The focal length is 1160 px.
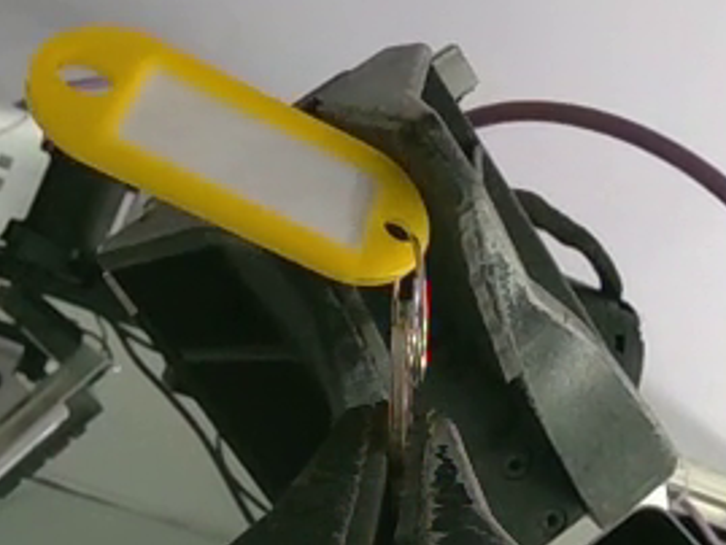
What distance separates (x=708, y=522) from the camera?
93.4 centimetres

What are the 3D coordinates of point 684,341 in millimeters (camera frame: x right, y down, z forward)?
(247, 53, 874)

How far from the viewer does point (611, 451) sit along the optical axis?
22.6cm

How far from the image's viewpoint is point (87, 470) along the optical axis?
3.351 meters

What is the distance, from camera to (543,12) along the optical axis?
28.54 inches

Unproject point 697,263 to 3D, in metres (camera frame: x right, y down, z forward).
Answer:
(0.246, -0.007, 0.831)

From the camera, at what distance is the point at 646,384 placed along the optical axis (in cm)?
90.1

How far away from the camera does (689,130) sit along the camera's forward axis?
0.770 metres

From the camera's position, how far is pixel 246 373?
21.3 cm

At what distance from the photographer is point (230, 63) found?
75.3 centimetres

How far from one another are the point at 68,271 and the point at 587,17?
358 mm

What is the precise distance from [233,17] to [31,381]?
0.335 meters

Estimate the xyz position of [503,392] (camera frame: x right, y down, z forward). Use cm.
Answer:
(2.7, 2.2, 21.6)

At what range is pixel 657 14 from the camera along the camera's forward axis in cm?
72.3
